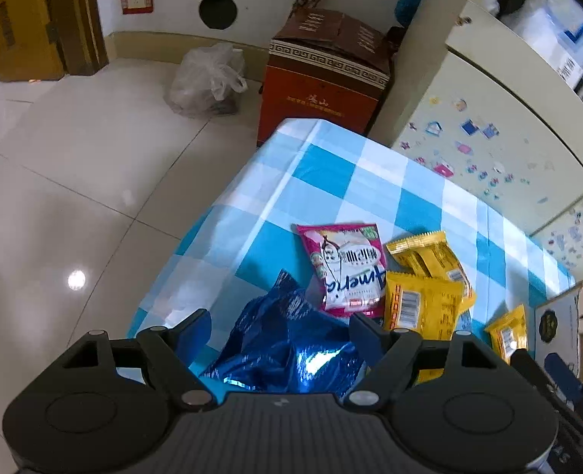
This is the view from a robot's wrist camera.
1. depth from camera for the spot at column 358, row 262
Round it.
22 centimetres
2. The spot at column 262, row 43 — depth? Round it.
68 centimetres
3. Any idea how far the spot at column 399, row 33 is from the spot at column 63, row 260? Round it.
89 centimetres
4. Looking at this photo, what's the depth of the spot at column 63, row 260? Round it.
44 centimetres
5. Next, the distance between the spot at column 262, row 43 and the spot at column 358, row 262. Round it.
76 centimetres
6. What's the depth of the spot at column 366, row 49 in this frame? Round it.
42 centimetres
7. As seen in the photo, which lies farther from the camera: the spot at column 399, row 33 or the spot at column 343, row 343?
the spot at column 399, row 33
